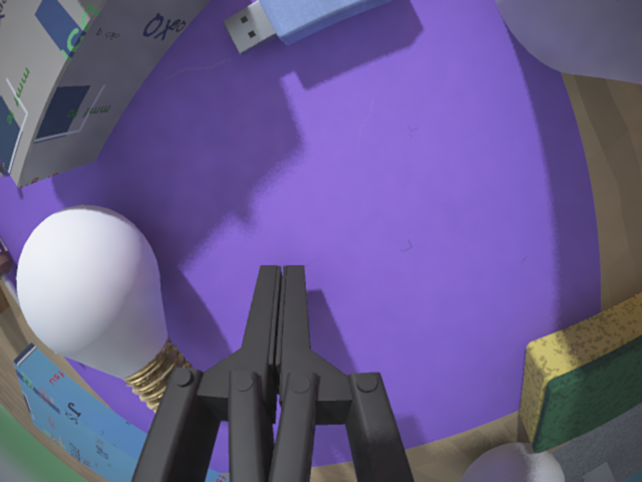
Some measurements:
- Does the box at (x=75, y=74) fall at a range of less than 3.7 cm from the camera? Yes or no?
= no
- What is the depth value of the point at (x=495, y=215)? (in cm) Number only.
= 9.2
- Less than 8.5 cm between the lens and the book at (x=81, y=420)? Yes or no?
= no
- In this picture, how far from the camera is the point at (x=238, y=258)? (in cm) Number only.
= 10.8
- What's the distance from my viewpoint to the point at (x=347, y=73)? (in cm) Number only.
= 8.1
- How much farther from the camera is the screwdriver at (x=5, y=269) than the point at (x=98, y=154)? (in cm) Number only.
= 2.2
